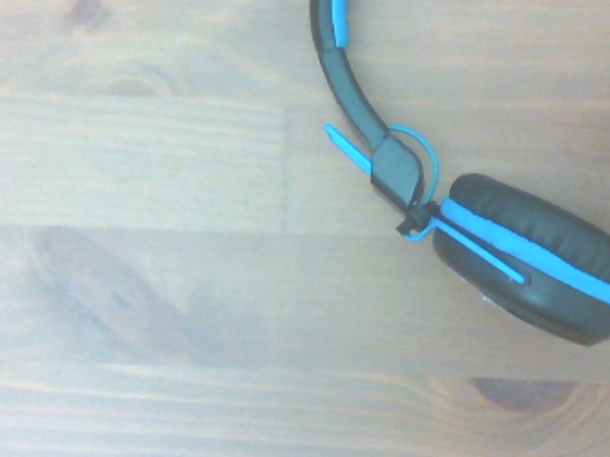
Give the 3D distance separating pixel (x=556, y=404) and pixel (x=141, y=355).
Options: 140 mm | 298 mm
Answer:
140 mm
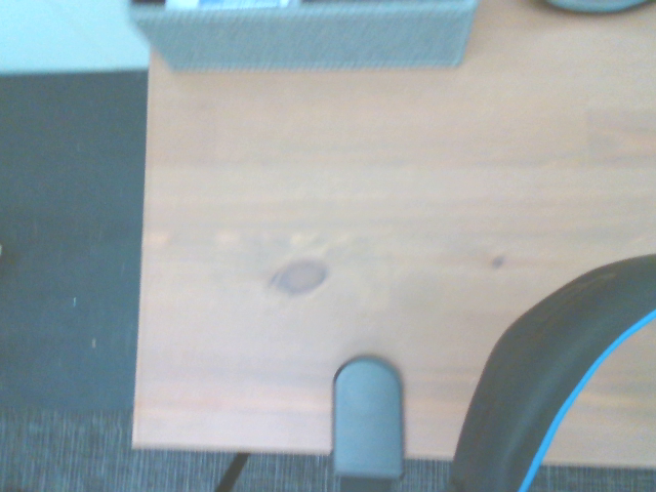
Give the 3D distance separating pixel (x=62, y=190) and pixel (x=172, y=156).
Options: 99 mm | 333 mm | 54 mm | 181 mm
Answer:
333 mm
